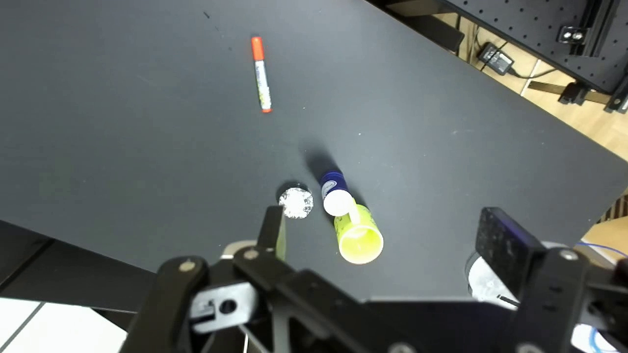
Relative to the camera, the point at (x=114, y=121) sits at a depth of 66.8 cm.
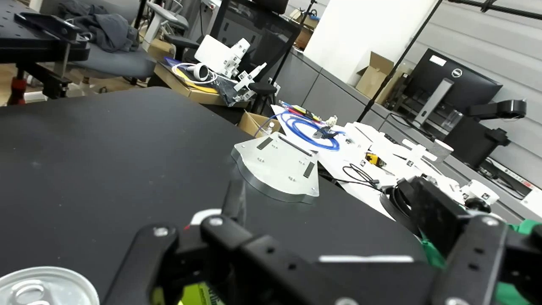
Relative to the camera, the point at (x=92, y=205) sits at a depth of 34.5 cm.
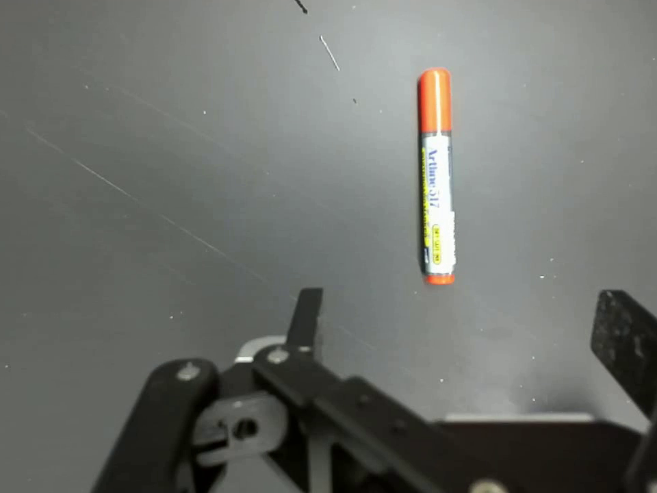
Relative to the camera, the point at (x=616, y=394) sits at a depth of 33.2 cm.
